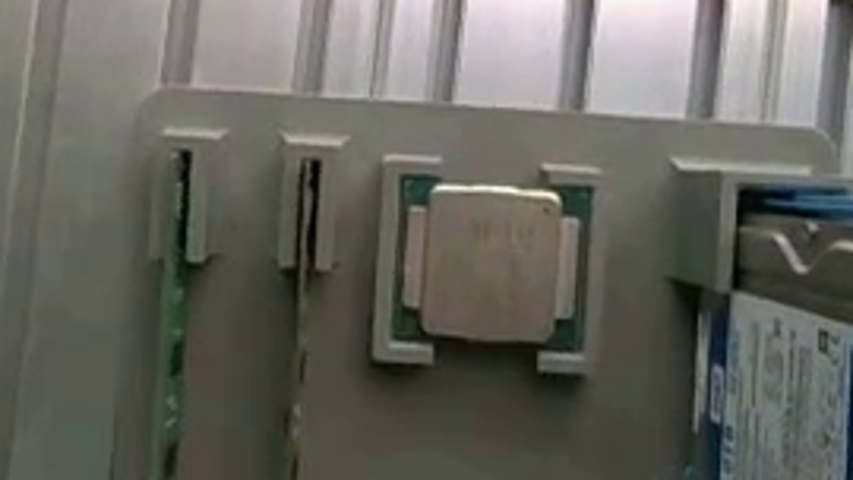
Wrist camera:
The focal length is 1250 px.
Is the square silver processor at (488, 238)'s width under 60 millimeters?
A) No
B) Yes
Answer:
B
